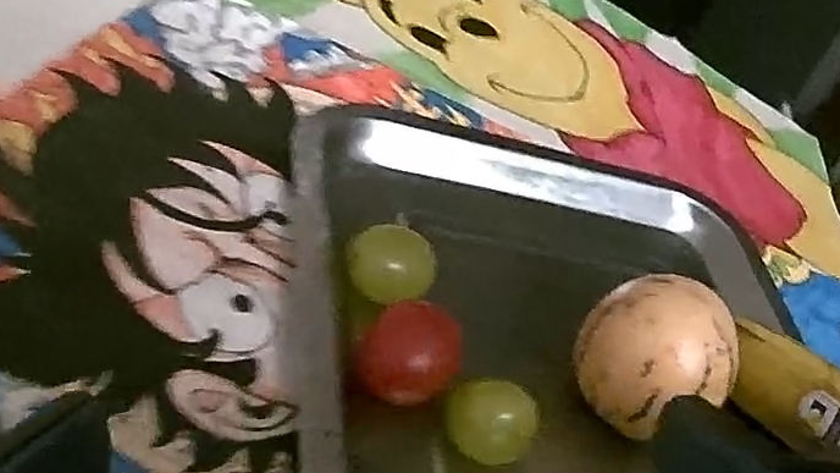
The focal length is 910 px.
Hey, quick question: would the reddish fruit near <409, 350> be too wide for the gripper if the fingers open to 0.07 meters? No.
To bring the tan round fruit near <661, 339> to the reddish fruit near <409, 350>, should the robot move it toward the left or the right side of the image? left
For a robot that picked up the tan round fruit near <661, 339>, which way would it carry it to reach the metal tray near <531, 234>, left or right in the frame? left
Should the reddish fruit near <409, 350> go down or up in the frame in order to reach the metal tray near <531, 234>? up
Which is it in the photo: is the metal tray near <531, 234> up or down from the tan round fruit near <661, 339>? up
